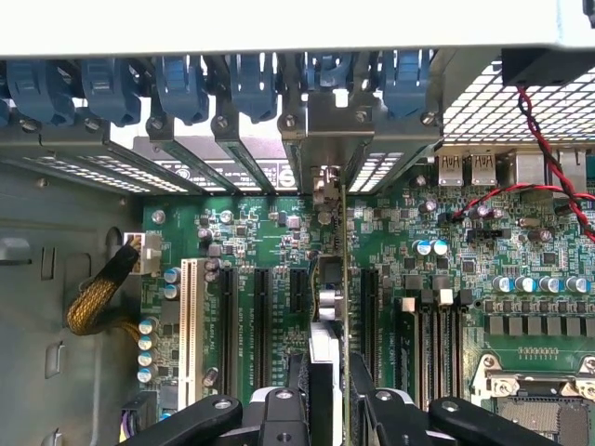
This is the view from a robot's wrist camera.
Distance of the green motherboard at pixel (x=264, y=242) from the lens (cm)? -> About 21.8 centimetres from the camera.
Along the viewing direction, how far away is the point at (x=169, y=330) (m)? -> Approximately 0.217 metres.
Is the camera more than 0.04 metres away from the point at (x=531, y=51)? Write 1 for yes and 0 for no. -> 1
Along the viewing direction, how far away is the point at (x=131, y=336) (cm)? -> That's 21.9 centimetres.
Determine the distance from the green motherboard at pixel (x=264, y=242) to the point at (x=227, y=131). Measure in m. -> Roughly 0.113 metres in a straight line.
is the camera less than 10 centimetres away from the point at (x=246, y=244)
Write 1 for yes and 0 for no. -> 0
